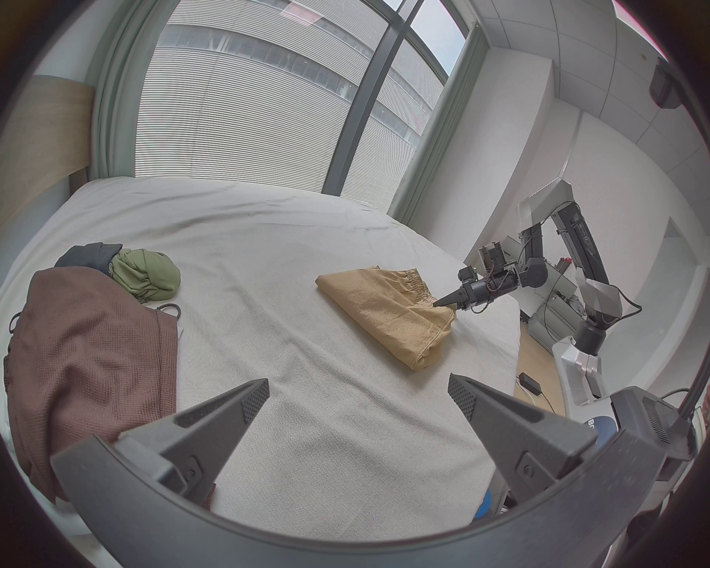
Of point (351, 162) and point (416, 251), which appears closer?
point (416, 251)

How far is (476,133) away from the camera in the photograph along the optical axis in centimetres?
149.1

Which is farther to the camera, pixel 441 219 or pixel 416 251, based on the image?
pixel 441 219

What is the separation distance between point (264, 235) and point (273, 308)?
27.3 centimetres

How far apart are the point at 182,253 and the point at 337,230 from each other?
52.3 cm

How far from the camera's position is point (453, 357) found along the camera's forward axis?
0.359m

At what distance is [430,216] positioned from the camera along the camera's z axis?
2032mm

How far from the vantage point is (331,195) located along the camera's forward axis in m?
1.377

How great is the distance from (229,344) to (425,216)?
7.428 ft

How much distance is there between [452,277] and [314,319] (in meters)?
0.682

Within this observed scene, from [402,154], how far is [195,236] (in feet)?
6.162

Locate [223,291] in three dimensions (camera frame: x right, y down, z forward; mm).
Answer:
(-220, 11, 284)

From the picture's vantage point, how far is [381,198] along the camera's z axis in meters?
1.805

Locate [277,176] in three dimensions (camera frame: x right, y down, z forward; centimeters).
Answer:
(-53.4, -74.3, 116.2)

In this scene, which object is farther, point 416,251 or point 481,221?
point 481,221

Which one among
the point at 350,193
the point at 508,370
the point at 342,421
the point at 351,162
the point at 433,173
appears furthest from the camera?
the point at 433,173

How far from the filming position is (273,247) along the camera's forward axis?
1.467 ft

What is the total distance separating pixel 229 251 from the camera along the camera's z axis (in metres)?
0.369

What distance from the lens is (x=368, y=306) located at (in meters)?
0.331

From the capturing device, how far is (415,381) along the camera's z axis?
281mm

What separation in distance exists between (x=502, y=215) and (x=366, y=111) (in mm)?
1904

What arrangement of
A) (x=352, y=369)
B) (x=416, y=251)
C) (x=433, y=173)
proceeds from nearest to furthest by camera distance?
(x=352, y=369), (x=416, y=251), (x=433, y=173)

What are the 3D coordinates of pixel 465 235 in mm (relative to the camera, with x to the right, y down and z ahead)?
(1189, -526, 1856)
